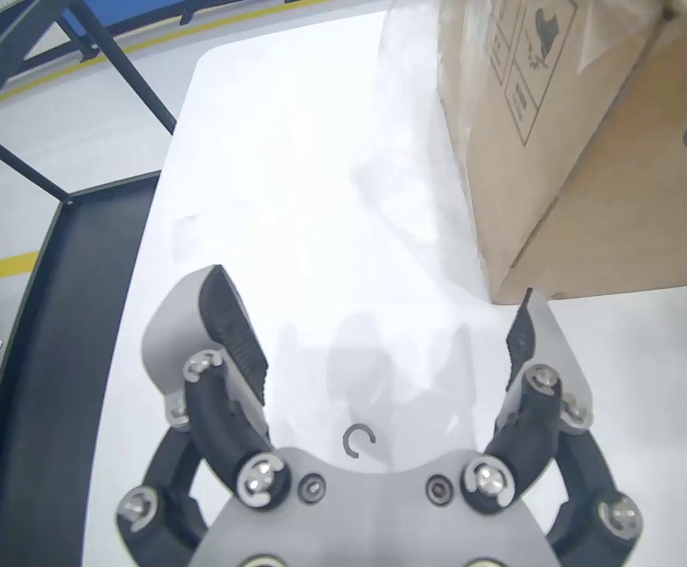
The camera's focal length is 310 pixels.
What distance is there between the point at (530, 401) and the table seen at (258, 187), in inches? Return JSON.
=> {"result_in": 10.3}
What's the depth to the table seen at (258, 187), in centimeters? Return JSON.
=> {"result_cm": 27.4}
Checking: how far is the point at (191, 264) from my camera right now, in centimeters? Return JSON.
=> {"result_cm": 25.2}
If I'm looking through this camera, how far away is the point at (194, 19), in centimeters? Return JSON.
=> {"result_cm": 188.1}
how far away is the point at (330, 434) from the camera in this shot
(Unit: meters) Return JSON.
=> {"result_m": 0.178}
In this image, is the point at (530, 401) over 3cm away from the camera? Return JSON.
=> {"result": true}
